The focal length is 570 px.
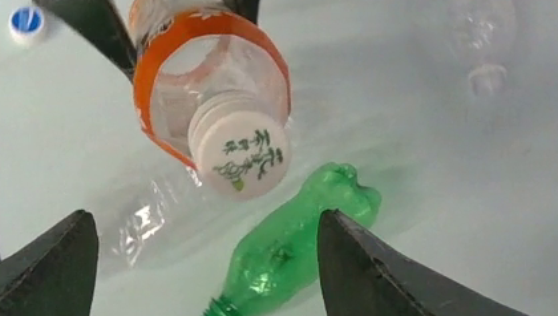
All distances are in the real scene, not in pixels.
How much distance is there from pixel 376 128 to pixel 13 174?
1.022ft

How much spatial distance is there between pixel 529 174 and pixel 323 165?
216mm

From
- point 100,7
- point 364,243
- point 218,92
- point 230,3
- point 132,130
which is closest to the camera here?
point 364,243

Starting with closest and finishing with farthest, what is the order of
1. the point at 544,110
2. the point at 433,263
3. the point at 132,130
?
1. the point at 132,130
2. the point at 433,263
3. the point at 544,110

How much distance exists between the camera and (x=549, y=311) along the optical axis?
0.51m

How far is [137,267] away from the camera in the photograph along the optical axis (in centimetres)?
43.0

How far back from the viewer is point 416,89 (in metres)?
0.55

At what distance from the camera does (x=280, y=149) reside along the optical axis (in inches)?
6.80

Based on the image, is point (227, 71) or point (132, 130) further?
point (132, 130)

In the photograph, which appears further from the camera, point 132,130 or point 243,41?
point 132,130

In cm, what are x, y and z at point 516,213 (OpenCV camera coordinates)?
(20.7, 4.9, 53.4)

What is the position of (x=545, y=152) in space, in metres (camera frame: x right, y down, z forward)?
(0.245, -0.006, 0.564)

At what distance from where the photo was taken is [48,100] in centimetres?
45.3

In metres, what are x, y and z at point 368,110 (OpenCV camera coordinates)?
(0.079, -0.043, 0.528)

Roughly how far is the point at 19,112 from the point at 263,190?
0.34 metres

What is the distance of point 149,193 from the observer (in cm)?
44.9

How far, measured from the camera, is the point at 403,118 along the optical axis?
1.755ft

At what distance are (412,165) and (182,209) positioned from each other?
208 millimetres

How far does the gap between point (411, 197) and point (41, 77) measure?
0.33 m

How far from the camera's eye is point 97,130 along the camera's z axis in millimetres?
455

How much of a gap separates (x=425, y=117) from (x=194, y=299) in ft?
0.88

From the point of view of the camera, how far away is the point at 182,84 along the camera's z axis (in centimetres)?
20.4

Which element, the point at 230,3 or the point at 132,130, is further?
the point at 132,130
